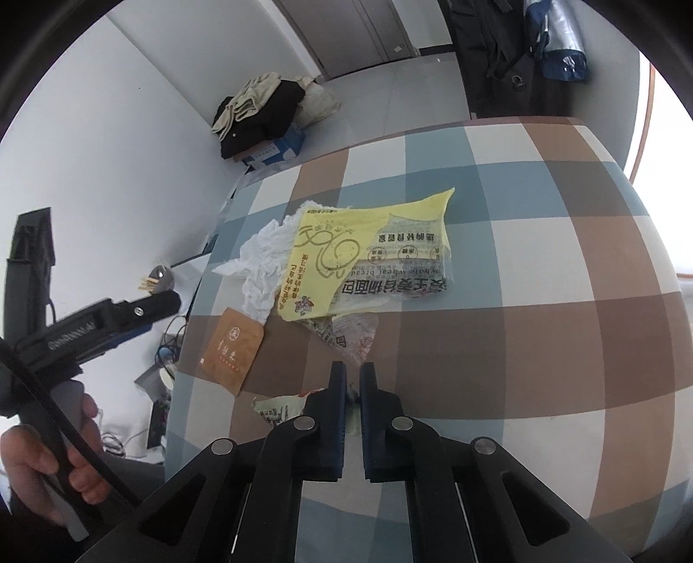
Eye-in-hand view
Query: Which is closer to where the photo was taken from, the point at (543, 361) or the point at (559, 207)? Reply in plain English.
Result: That's the point at (543, 361).
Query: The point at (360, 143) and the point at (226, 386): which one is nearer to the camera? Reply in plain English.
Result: Looks like the point at (226, 386).
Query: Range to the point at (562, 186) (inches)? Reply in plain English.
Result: That's 6 inches.
